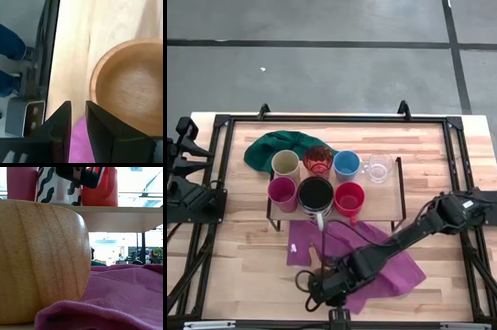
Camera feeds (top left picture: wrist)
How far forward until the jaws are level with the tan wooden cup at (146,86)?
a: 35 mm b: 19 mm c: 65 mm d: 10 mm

c

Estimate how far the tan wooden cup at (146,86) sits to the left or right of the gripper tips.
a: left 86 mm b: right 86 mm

b

